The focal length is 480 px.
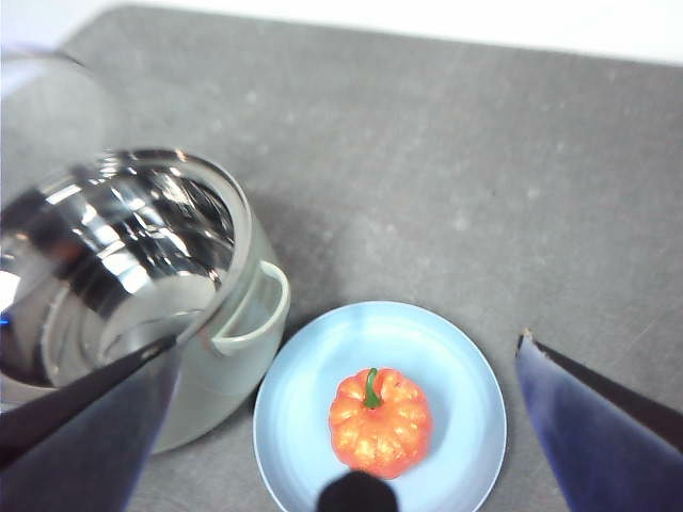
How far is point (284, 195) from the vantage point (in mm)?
569

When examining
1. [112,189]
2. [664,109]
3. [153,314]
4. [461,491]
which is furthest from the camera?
[664,109]

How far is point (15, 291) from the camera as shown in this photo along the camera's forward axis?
39.7 cm

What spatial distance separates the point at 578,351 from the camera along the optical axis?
1.365ft

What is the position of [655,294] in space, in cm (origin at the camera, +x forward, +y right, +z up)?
(43.7, 27.6, -3.7)

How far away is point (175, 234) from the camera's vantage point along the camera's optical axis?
474 millimetres

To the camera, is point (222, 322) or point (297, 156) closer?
point (222, 322)

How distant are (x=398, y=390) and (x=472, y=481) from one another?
0.087 meters

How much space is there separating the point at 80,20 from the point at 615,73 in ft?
3.271

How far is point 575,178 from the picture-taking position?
1.739ft

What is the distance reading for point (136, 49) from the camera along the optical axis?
0.808 meters

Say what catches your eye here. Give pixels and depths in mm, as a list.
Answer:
- pumpkin (380, 421): 345 mm
- plate (448, 373): 414 mm

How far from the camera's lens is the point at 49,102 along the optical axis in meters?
0.741

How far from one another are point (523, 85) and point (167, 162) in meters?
0.466

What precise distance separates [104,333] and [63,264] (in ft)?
0.259

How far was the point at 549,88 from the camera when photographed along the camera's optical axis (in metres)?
0.628

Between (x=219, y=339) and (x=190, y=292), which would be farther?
(x=190, y=292)

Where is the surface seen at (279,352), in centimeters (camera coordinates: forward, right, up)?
(44.6, -6.6, -9.1)
